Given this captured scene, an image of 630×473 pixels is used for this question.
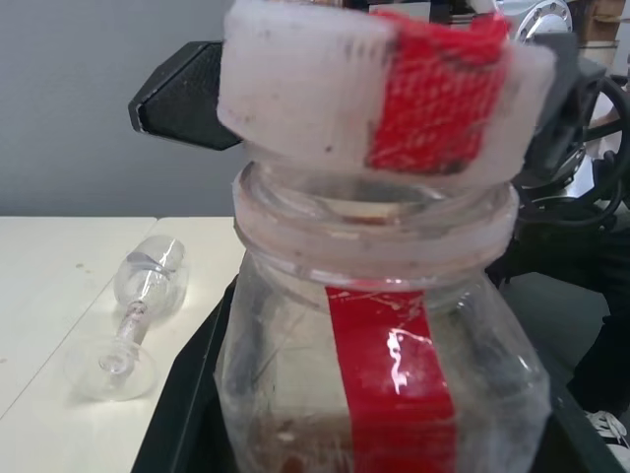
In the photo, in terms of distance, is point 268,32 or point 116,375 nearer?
point 268,32

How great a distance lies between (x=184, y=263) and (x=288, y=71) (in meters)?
0.451

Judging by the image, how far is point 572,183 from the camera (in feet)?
0.871

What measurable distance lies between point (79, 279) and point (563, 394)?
20.81 inches

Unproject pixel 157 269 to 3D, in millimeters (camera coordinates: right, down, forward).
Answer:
(-176, 35, 429)

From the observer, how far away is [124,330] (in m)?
0.361

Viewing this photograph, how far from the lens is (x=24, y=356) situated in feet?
1.193

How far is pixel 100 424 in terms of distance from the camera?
299mm

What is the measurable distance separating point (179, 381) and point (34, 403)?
35.2 cm

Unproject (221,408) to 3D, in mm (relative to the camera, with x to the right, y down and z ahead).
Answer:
(-15, 27, 62)

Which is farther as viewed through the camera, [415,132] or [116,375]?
[116,375]

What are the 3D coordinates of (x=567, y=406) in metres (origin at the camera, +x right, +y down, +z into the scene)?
(0.041, 0.028, 0.063)

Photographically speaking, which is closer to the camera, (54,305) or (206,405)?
(206,405)

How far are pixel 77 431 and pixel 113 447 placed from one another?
0.126 ft

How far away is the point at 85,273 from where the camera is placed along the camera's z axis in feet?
1.580

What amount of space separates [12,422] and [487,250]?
1.281 ft

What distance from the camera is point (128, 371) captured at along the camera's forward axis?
13.18 inches

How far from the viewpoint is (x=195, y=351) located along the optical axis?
68 mm

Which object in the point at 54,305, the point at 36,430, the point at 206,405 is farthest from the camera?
the point at 54,305

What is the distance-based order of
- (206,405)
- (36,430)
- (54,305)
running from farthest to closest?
(54,305) → (36,430) → (206,405)

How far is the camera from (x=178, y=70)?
80 mm

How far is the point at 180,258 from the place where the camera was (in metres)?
0.465
